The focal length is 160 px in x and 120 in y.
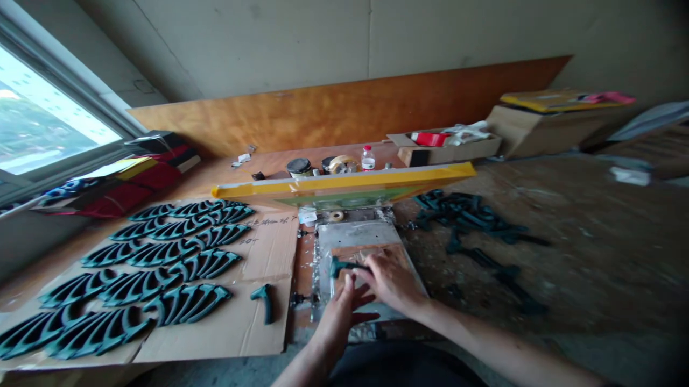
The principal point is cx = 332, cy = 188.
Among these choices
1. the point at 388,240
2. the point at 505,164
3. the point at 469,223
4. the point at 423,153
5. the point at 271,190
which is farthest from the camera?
the point at 505,164

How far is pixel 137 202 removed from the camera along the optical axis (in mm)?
1004

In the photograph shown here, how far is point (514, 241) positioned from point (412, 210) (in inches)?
12.23

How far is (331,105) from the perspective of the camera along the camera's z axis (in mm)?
1013

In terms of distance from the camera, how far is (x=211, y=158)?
1.426 m

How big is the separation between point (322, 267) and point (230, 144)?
135.5cm

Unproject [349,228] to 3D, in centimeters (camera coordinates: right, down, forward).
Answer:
(5.6, 17.6, 54.1)

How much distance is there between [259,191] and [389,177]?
12.9 centimetres

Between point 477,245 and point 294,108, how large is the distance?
1.230 meters

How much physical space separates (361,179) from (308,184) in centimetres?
5.2

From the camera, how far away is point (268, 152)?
1.337m

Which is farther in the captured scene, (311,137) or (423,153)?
(311,137)

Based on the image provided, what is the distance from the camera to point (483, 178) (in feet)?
2.554

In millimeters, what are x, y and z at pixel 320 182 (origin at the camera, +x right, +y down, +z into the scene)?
(-12, -8, 161)

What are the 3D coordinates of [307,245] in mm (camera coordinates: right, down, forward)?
(-90, 272, 588)

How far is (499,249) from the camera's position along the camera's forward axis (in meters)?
0.500

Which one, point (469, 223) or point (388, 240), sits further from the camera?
point (469, 223)

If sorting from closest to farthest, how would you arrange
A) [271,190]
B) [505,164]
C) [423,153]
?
[271,190], [423,153], [505,164]

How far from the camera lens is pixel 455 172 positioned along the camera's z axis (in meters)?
0.156

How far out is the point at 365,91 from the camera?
925 mm

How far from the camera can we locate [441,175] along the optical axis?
0.157m

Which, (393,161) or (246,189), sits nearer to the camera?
(246,189)

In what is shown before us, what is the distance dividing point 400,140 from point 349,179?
33.18 inches
